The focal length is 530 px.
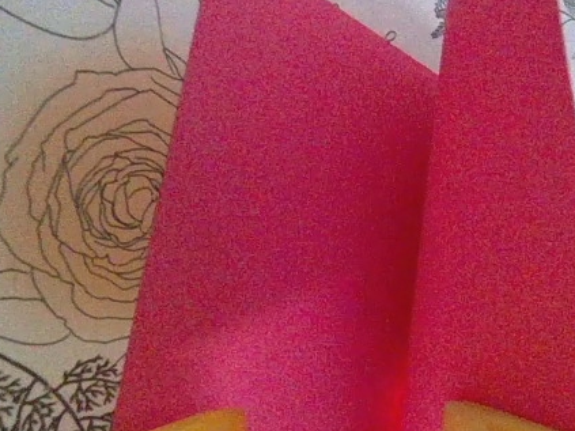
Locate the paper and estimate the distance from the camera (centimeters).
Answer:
(344,252), 11.0 centimeters

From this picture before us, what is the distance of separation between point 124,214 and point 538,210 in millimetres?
66

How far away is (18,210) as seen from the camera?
0.071m

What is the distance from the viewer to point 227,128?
0.090 meters

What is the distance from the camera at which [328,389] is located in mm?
111

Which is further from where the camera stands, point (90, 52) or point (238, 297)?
point (238, 297)

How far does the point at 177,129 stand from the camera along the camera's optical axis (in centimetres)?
8.4

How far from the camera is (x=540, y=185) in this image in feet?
0.281

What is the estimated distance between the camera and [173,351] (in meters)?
0.089

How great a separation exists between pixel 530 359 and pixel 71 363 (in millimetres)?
72

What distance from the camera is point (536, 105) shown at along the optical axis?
88 millimetres

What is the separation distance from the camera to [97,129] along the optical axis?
2.98 inches

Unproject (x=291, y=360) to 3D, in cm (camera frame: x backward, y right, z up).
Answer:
(-10.4, 0.1, -2.9)

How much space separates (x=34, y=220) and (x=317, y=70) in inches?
2.18

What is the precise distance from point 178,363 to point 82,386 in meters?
0.015

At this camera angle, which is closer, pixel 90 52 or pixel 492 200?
pixel 90 52

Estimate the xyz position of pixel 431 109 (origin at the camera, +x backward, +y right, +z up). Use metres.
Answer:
(-0.123, 0.034, 0.025)
